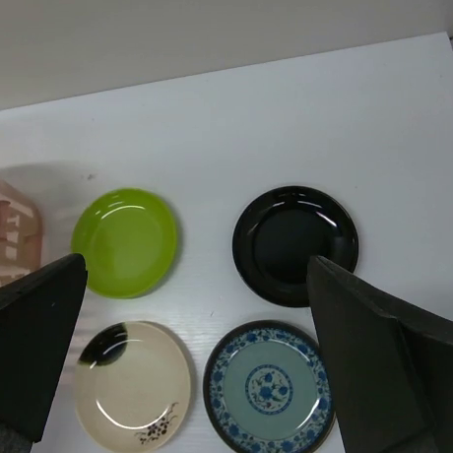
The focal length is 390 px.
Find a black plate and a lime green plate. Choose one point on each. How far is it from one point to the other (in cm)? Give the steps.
Black plate: pixel (293, 224), depth: about 48.8 cm
Lime green plate: pixel (125, 233), depth: about 53.2 cm
Gap across the image: about 22.2 cm
Depth gap = 53.2 - 48.8 = 4.4 cm
Total distance = sqrt(gap across the image^2 + depth gap^2) = sqrt(22.2^2 + 4.4^2) = 22.6 cm
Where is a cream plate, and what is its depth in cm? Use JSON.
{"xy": [132, 383], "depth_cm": 47.6}
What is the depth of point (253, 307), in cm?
47.5
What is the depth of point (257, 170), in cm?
52.4
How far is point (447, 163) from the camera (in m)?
0.48
